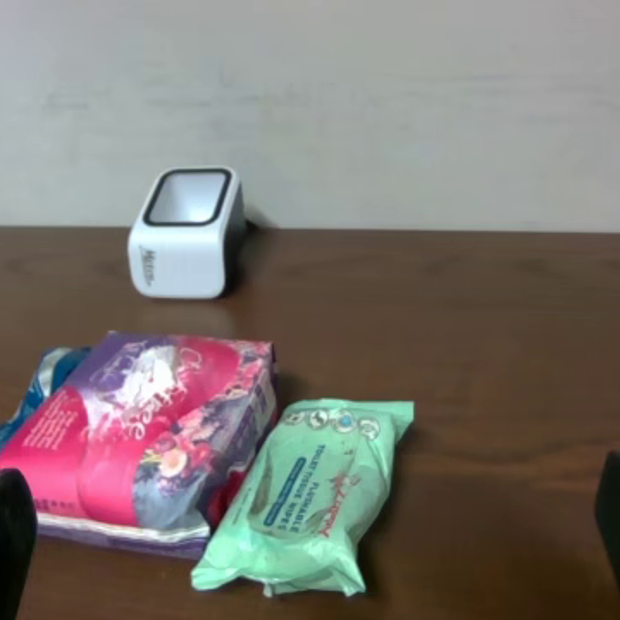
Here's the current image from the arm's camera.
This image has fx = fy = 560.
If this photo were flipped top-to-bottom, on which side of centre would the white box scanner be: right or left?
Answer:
left
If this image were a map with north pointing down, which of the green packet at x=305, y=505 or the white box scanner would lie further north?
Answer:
the green packet
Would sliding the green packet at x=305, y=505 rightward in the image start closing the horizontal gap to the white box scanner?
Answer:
no
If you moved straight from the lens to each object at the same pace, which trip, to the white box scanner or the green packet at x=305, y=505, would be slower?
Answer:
the white box scanner
